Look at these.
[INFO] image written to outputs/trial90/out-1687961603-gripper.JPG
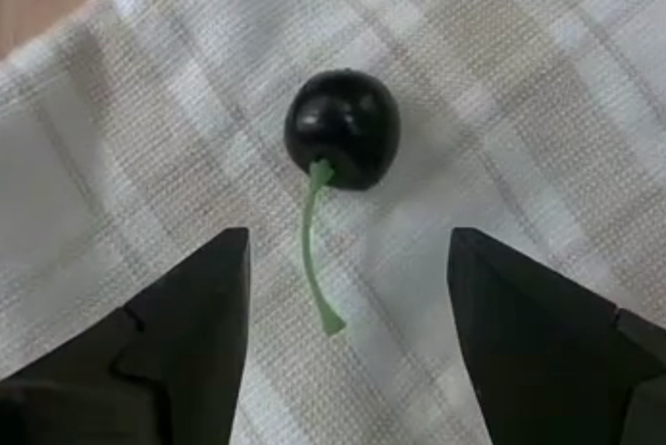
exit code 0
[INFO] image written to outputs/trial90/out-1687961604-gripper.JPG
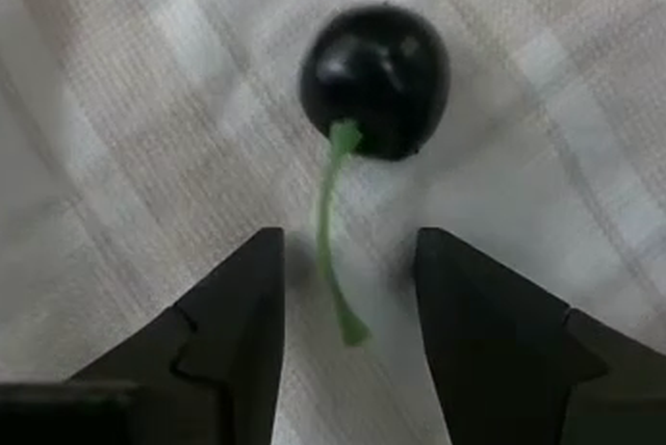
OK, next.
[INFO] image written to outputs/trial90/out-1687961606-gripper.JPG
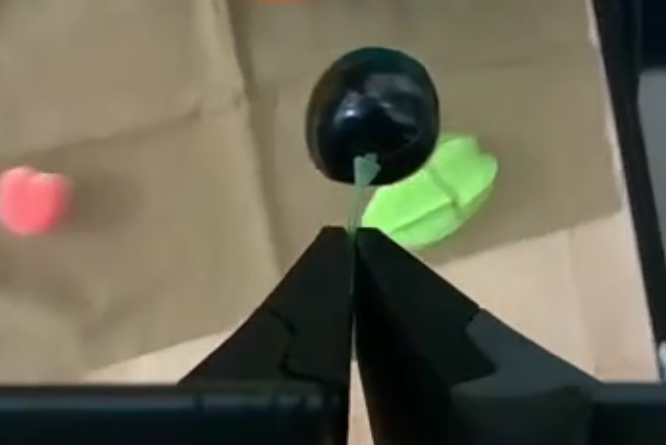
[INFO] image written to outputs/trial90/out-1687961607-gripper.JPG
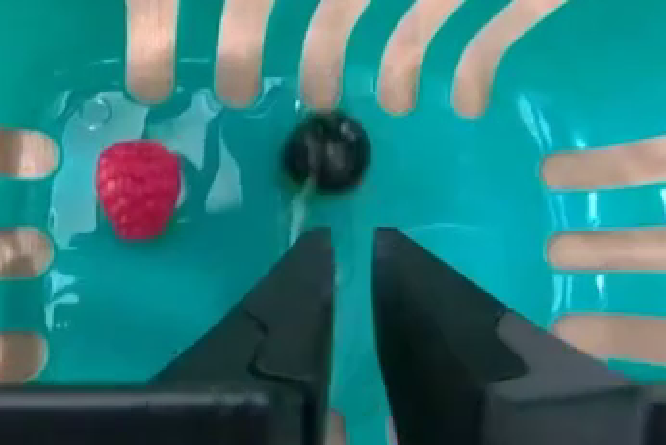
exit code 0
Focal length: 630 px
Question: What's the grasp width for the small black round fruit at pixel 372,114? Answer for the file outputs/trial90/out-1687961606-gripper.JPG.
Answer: Maybe 2.3 centimetres.

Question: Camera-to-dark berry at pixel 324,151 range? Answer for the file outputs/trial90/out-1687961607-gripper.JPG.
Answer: Roughly 19.4 centimetres.

